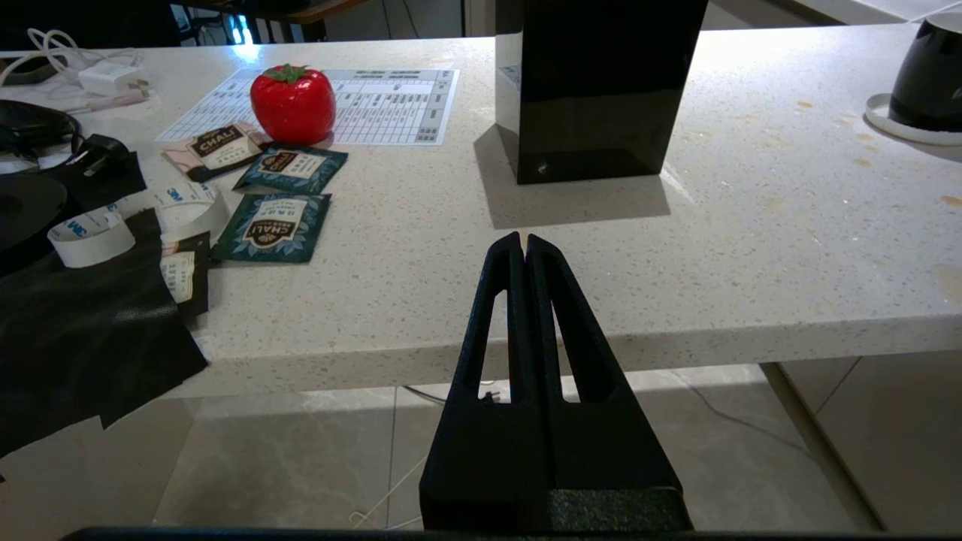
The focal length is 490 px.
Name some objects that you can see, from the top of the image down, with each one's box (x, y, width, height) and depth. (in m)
1. black box: [495, 0, 212, 184], 0.377 m
2. black mug: [889, 12, 73, 120], 0.468 m
3. white power adapter: [78, 61, 69, 36], 0.581 m
4. red tomato: [250, 64, 86, 82], 0.454 m
5. white tape roll: [865, 93, 97, 53], 0.524 m
6. green tea packet: [234, 144, 114, 51], 0.439 m
7. black cloth: [0, 168, 207, 289], 0.305 m
8. white tape roll: [47, 184, 182, 84], 0.355 m
9. green tea packet: [211, 194, 120, 69], 0.378 m

